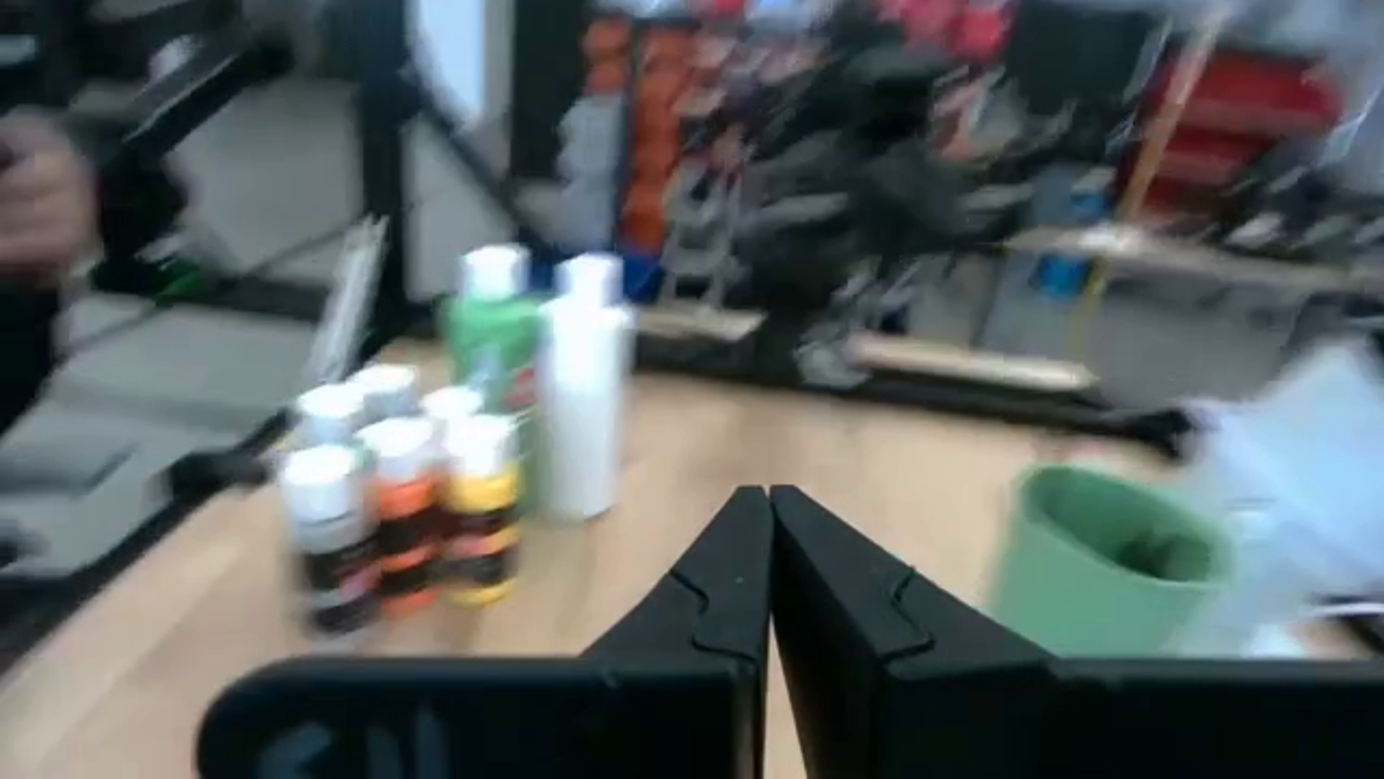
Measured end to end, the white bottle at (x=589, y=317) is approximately 0.17 m.
